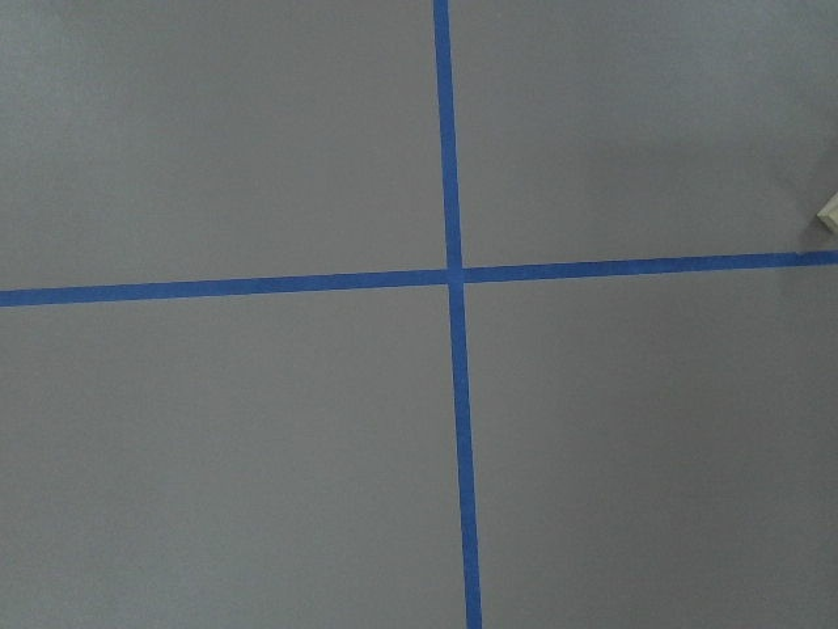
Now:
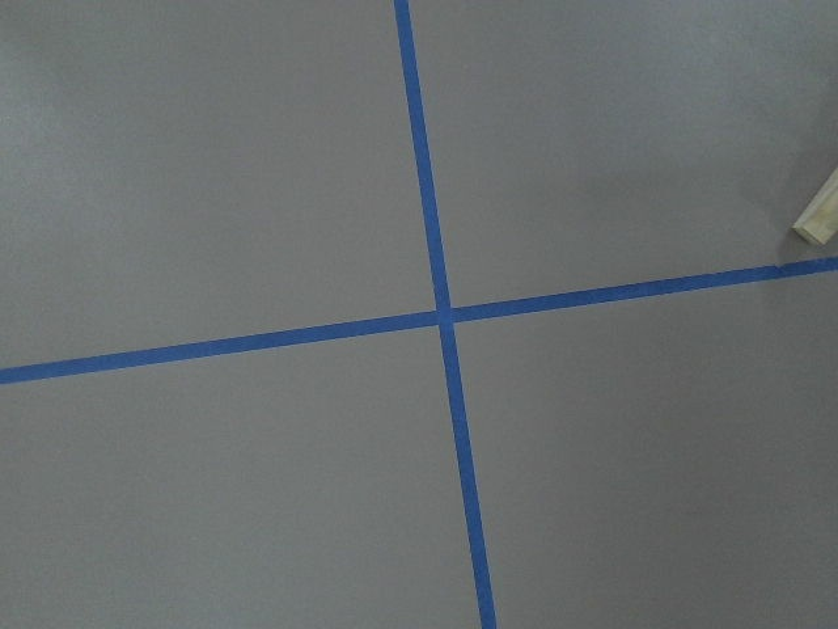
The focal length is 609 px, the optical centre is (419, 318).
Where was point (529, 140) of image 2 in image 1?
[558, 100]
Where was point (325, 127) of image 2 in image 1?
[346, 67]
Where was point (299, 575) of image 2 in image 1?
[285, 526]
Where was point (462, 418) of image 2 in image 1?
[464, 381]
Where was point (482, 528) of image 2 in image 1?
[475, 493]
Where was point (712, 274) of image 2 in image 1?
[731, 256]
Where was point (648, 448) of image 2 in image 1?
[649, 427]
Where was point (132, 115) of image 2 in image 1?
[144, 36]
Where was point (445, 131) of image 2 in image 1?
[472, 82]
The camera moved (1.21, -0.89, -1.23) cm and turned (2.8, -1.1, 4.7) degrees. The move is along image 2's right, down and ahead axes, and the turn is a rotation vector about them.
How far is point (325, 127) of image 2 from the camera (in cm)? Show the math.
In image 1: (346, 67)
Lens distortion: small
Without the rotation = (346, 67) rotated by (-2.8, 1.1, -4.7) degrees = (340, 108)
Shift in y = 108 - 127 = -19 px
Pixels from centre = 108 - 318 = -210 px
Depth = (focal length * move down - pixels from centre * move ahead) / shift = (609 * (-0.89) - (-210) * (-1.23)) / (-19) = (-542.01 - 258.3) / (-19) = -800.31 / (-19) = 42.1 cm
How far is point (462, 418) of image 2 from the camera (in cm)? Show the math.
In image 1: (464, 381)
Lens distortion: small
Without the rotation = (464, 381) rotated by (-2.8, 1.1, -4.7) degrees = (482, 407)
Shift in x = 482 - 462 = 20 px
Pixels from centre = 482 - 419 = 63 px
Depth = (focal length * move right - pixels from centre * move ahead) / shift = (609 * 1.21 - 63 * (-1.23)) / 20 = (736.89 - (-77.49)) / 20 = 814.38 / 20 = 40.7 cm
